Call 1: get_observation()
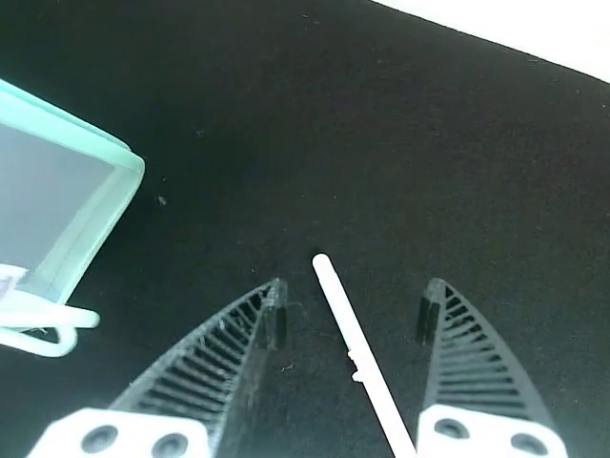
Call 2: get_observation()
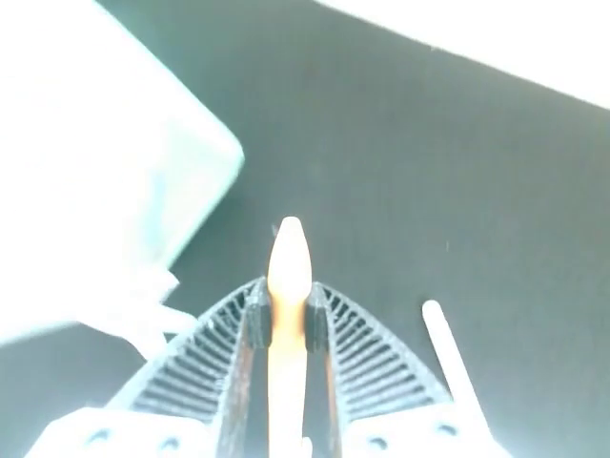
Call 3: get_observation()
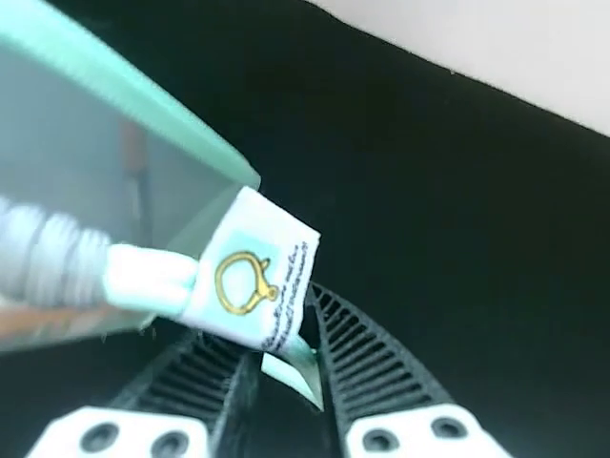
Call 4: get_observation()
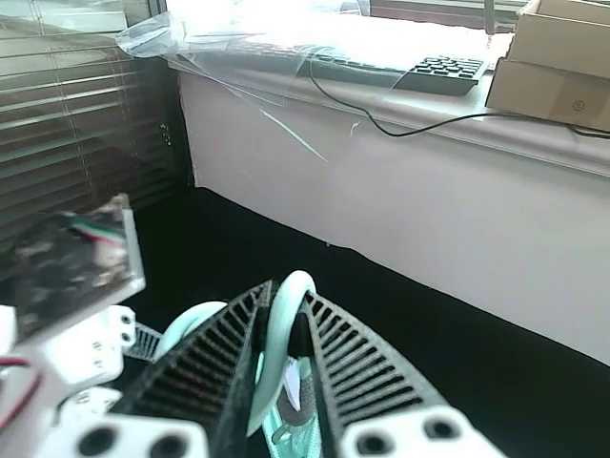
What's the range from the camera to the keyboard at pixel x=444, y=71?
about 51.5 centimetres
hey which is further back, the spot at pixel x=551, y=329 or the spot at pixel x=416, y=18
the spot at pixel x=416, y=18
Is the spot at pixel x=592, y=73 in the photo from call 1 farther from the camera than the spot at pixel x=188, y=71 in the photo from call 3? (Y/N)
N
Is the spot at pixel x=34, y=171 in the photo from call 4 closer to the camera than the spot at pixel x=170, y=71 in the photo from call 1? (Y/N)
N
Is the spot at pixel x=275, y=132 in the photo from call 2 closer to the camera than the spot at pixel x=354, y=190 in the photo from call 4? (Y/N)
Y
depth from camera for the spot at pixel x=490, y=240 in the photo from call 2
about 36.0 centimetres
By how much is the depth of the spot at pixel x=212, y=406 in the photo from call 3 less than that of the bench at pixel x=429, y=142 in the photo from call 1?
23.0 centimetres
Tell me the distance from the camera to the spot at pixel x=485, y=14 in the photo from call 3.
about 29.6 centimetres
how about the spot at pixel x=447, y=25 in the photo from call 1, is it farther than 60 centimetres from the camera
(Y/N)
N
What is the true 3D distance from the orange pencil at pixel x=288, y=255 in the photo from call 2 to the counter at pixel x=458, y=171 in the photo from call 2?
about 29.3 centimetres
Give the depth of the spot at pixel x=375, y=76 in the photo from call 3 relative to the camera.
about 36.7 centimetres
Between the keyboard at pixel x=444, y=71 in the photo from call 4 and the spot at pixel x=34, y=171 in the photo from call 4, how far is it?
about 60.3 centimetres
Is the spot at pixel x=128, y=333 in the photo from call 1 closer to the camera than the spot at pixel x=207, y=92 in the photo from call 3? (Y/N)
Y
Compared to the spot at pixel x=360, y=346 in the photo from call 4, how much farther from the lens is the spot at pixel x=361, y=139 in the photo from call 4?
about 47.7 centimetres
